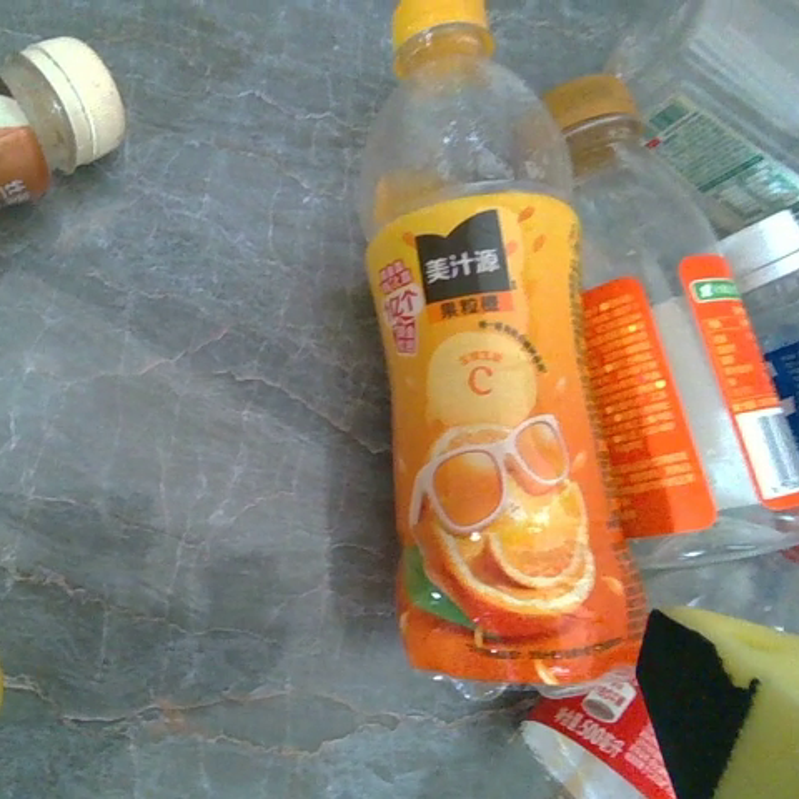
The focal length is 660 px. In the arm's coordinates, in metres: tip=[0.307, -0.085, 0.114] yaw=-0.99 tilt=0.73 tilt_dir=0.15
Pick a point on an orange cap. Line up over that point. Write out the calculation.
Orange cap: at (588, 99)
Where the gripper would land: (197, 587)
Error right in the image ≈ 0.117 m
Error up in the image ≈ 0.154 m
Image right, in the arm's axes = (cos(yaw), sin(yaw)) = (cos(-0.99), sin(-0.99)) = (0.549, -0.836)
Image up, in the arm's axes = (-sin(yaw), cos(yaw)) = (0.836, 0.549)
Move = error right × image right + error up × image up = 0.117 × (0.549, -0.836) + 0.154 × (0.836, 0.549) = (0.193, -0.013) m
Target = tip + move = (0.307, -0.085) + (0.193, -0.013) = (0.500, -0.098) m
Length of the move = √(0.193² + (-0.013)²) = 0.193 m
Already lined up (within 0.02 m)? 0.193 ≥ 0.02, so no
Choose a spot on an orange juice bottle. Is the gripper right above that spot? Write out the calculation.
Orange juice bottle: at (518, 586)
Where the gripper would land: (197, 587)
Error right in the image ≈ 0.065 m
Error up in the image ≈ 0.003 m
Image right, in the arm's axes = (cos(yaw), sin(yaw)) = (cos(-0.99), sin(-0.99)) = (0.549, -0.836)
Image up, in the arm's axes = (-sin(yaw), cos(yaw)) = (0.836, 0.549)
Move = error right × image right + error up × image up = 0.065 × (0.549, -0.836) + 0.003 × (0.836, 0.549) = (0.038, -0.053) m
Target = tip + move = (0.307, -0.085) + (0.038, -0.053) = (0.345, -0.138) m
Length of the move = √(0.038² + (-0.053)²) = 0.065 m
Lined up (within 0.02 m)? 0.065 ≥ 0.02, so no
